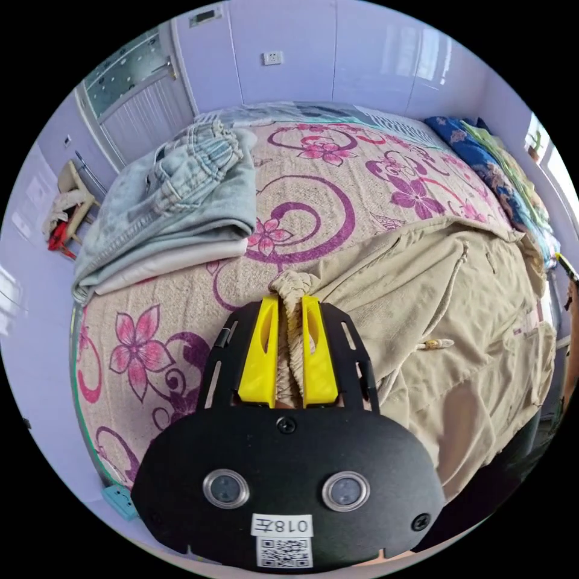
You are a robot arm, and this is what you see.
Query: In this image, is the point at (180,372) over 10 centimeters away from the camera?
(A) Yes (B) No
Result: A
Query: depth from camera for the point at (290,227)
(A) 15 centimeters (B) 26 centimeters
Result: B
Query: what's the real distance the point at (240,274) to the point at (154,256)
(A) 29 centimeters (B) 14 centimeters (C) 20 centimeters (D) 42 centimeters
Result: B
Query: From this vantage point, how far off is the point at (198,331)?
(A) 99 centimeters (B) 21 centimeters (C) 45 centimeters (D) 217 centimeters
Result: B
